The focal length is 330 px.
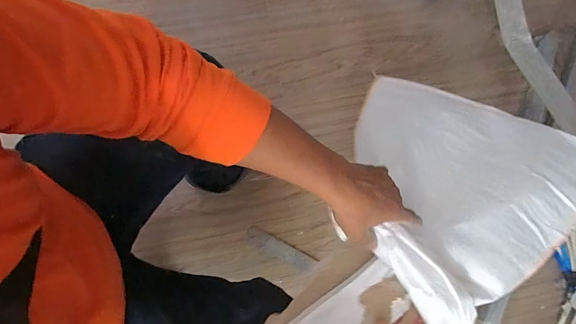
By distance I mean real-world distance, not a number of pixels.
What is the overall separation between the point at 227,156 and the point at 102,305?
8.90 inches

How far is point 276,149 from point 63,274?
8.91 inches

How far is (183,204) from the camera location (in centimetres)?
80.5

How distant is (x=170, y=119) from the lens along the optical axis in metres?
0.31

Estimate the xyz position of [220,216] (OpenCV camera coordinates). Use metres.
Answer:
(-0.165, 0.132, 0.813)

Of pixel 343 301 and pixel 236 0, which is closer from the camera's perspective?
pixel 343 301

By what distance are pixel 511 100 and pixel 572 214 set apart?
0.44 meters

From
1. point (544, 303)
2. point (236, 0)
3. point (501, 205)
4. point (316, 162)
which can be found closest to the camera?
point (316, 162)

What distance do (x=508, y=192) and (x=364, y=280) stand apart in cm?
26.9

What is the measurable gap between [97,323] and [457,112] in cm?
63.8

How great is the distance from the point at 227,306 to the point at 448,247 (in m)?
0.35

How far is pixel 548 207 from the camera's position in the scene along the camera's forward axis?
529mm

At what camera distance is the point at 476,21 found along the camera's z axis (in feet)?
3.01

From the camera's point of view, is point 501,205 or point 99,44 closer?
point 99,44

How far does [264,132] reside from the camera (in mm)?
341

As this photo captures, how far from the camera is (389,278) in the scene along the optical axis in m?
0.48

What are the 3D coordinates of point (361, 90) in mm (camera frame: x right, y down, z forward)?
(194, -189, 883)

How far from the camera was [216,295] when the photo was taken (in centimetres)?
53.6

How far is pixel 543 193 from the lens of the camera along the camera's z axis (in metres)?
0.53

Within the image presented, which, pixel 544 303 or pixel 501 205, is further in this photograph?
pixel 544 303

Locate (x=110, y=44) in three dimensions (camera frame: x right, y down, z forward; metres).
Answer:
(-0.131, -0.087, 0.247)

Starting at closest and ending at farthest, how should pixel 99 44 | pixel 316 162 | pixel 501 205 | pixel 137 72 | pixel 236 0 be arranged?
pixel 99 44 → pixel 137 72 → pixel 316 162 → pixel 501 205 → pixel 236 0

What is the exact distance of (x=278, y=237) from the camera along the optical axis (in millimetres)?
810
